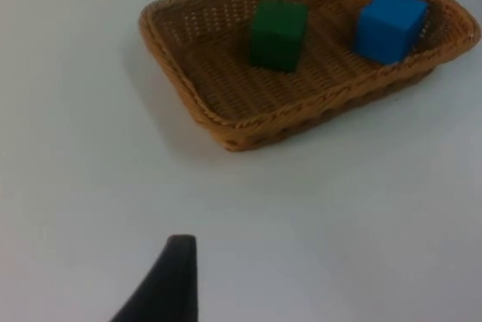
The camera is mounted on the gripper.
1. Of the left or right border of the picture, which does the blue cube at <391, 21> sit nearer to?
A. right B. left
A
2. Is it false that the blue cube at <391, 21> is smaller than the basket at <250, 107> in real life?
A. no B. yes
A
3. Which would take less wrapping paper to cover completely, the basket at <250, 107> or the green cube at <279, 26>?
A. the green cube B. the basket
A
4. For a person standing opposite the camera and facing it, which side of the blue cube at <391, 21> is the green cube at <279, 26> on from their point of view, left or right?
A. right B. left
A
